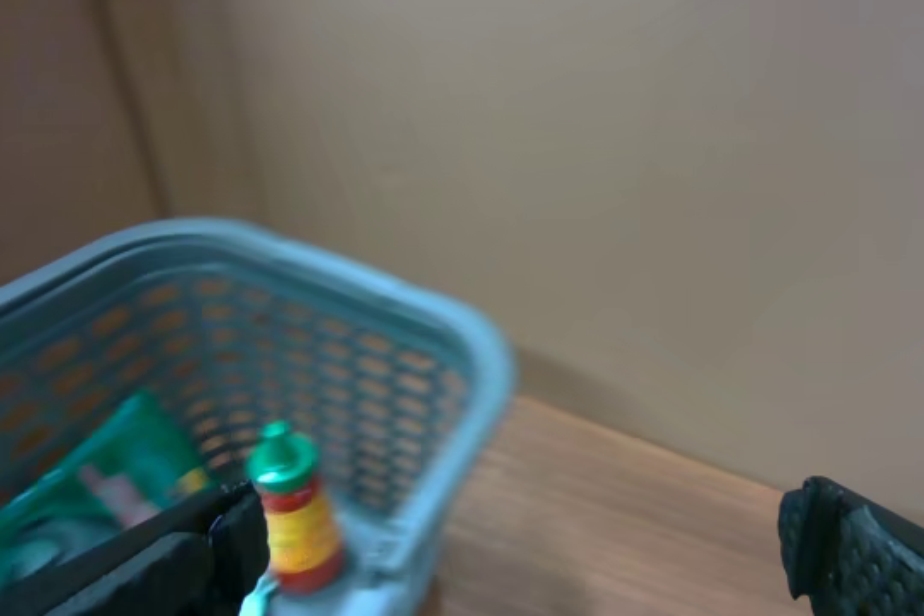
If this photo were flipped left-to-right, would the bottle at (281, 467) be to the left or right of the green packet at (129, 473)?

left

Seen from the wrist camera, if a straight sideways move brings the gripper against the green packet at (129, 473), which side of the green packet at (129, 473), left or right, gets touched?

right

